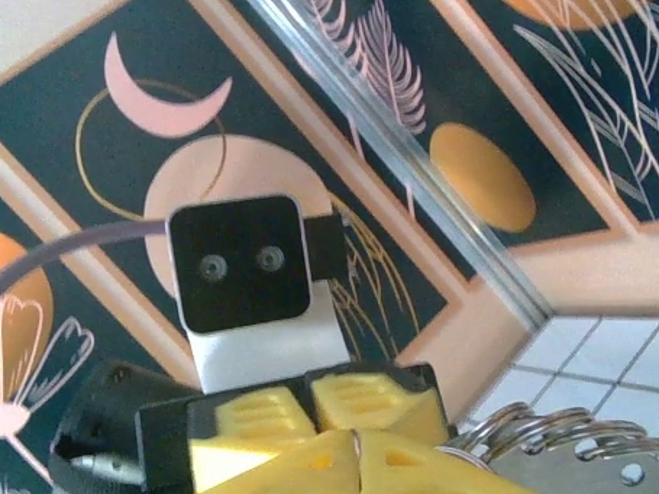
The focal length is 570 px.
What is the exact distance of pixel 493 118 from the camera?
65.5cm

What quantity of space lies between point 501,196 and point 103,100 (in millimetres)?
534

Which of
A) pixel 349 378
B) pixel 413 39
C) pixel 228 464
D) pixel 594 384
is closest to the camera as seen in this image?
pixel 228 464

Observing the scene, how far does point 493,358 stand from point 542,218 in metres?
0.241

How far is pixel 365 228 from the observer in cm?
82.5

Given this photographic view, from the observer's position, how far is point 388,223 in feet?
2.739

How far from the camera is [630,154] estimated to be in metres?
0.537

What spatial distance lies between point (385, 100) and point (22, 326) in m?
0.551

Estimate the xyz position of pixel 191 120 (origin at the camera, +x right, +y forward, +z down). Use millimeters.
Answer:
(-184, 776, -169)

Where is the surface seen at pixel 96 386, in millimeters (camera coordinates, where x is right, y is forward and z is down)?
(-99, 244, 59)

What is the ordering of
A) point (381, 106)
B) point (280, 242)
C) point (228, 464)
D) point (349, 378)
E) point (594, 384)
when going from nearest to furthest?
point (228, 464) → point (349, 378) → point (280, 242) → point (594, 384) → point (381, 106)

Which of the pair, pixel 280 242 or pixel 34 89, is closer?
pixel 280 242

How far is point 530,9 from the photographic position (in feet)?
1.677

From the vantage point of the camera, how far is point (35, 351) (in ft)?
2.287

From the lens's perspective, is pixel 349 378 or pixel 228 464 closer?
pixel 228 464

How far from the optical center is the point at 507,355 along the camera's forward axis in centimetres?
82.3

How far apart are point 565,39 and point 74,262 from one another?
0.606 m

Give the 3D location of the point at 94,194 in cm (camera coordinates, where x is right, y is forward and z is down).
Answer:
(-29.7, 73.4, -6.6)

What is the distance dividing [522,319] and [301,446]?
844 millimetres

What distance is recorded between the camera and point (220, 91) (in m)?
0.789

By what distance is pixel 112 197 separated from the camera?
0.740 meters

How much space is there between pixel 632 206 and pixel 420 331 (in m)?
0.348

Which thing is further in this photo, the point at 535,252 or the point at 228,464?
the point at 535,252
